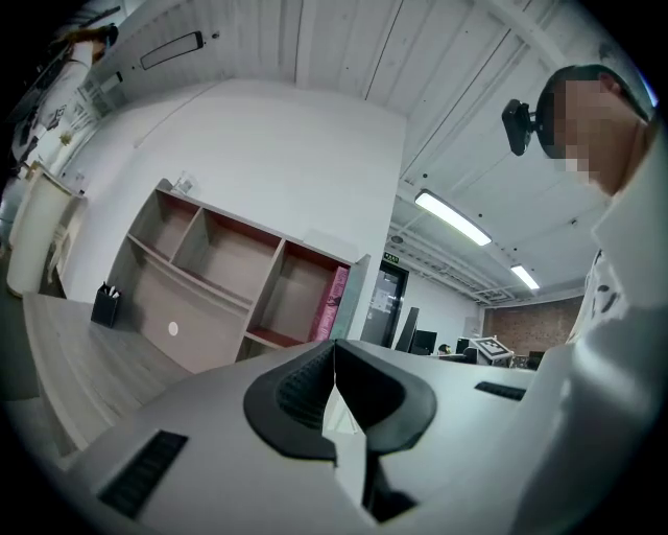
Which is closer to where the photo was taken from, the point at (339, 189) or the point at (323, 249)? the point at (323, 249)
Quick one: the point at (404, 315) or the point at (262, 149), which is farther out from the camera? the point at (404, 315)
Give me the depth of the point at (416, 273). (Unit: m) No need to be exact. 3.6 meters
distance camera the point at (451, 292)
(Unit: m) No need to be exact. 3.7 meters
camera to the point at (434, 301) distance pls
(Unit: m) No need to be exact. 3.5 meters
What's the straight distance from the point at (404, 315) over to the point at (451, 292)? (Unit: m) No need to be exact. 1.7 meters
